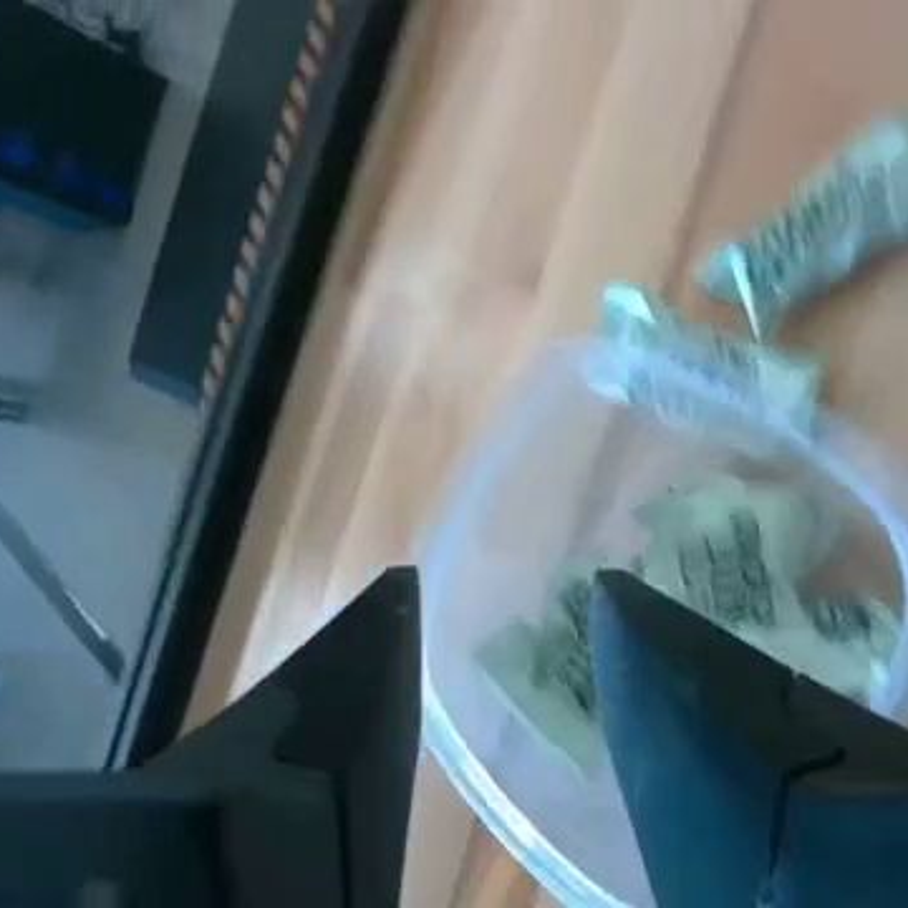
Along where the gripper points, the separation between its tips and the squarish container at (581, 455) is 100 mm.
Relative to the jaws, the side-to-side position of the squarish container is 27 mm to the right.
